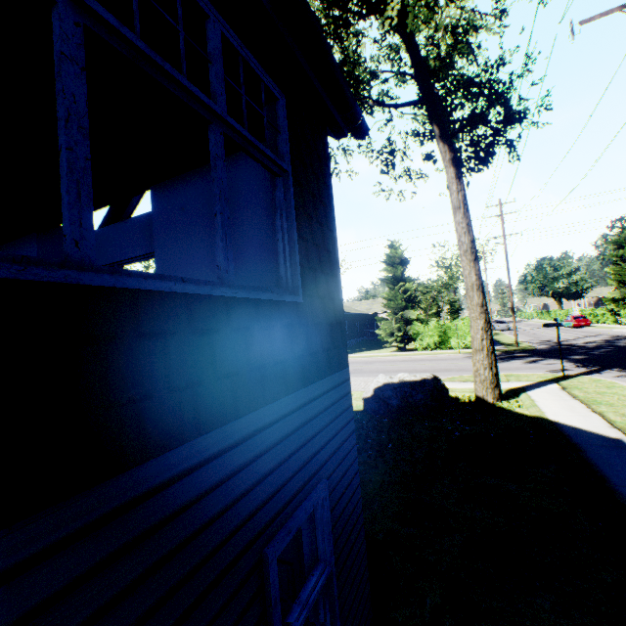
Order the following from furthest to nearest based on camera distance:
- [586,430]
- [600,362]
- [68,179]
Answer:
[600,362] → [586,430] → [68,179]

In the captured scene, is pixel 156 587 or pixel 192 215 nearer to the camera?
pixel 156 587

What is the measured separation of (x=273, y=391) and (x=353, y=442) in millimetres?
2003

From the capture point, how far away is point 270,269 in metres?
4.37

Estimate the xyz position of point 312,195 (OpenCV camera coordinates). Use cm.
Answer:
(-1, -133, 354)

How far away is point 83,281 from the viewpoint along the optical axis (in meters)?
1.26

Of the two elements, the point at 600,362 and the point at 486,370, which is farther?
the point at 600,362

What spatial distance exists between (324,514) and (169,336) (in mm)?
2365

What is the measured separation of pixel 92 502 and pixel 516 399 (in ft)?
41.0

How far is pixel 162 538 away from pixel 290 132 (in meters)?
3.41

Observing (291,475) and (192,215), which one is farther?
(192,215)

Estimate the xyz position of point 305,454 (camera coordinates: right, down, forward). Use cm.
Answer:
(-7, 126, 280)

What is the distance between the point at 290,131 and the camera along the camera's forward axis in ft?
10.4

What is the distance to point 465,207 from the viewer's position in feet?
35.8

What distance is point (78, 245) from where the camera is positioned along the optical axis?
131 cm

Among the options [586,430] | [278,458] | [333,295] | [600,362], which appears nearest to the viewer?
[278,458]

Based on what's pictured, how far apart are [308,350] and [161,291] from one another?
66.8 inches

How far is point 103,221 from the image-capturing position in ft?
26.9

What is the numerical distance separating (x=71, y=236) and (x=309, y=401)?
2.26m

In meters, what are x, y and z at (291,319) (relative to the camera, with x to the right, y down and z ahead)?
(-0.19, 0.06, 2.82)

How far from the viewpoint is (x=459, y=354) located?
23703 mm

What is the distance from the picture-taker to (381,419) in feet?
32.3

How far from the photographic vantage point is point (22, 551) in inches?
40.3
